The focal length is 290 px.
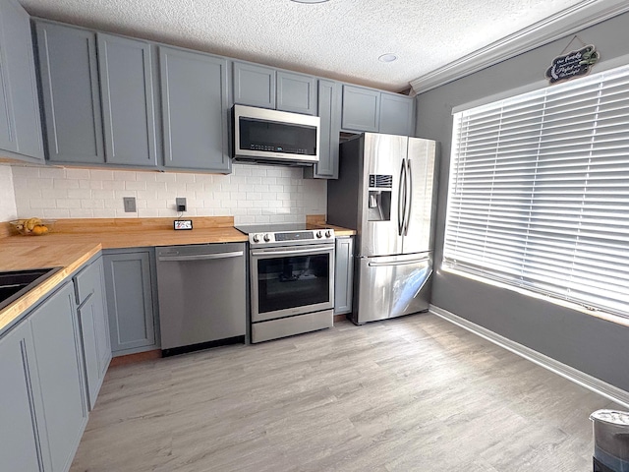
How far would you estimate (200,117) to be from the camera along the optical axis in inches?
96.4

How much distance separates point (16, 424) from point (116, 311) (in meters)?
1.30

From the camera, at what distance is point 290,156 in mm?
2709

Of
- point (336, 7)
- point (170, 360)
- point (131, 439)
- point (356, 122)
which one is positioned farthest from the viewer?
point (356, 122)

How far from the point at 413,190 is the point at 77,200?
303 centimetres

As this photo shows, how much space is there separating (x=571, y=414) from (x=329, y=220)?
2452 mm

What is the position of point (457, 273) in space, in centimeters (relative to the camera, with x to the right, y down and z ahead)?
(148, 39, 304)

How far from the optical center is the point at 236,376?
2141 millimetres

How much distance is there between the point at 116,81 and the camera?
7.13ft

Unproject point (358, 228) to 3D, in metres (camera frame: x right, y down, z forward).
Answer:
(0.43, -0.07, 2.88)

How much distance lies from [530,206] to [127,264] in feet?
10.3

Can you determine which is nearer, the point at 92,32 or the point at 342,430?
the point at 342,430

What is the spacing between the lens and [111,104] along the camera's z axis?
2180mm

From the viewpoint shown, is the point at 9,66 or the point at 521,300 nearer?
the point at 9,66

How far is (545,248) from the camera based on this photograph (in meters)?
2.30

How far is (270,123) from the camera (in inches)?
102

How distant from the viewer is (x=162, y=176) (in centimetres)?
269

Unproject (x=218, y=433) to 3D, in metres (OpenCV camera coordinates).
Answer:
(-0.54, 1.10, 1.64)

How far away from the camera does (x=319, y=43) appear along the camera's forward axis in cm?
242

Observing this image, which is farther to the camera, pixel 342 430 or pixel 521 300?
pixel 521 300

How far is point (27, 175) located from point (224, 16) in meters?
1.97

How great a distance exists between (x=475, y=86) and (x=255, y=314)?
2.90 meters

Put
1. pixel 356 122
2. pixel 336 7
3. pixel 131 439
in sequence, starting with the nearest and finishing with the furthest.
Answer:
pixel 131 439
pixel 336 7
pixel 356 122
